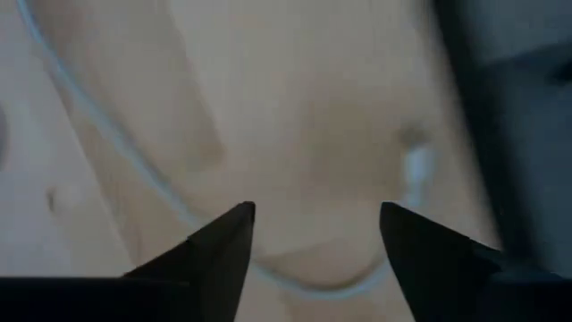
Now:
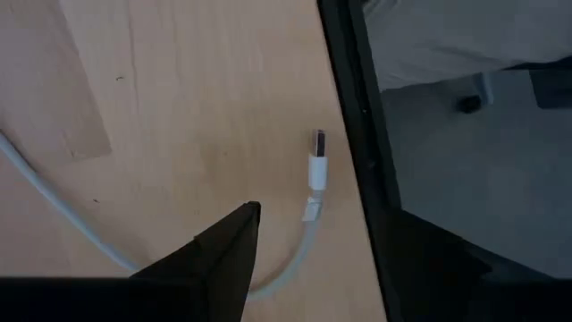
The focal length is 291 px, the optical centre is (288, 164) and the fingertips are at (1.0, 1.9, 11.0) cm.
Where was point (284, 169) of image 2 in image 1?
[378, 168]
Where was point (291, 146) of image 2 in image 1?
[385, 144]
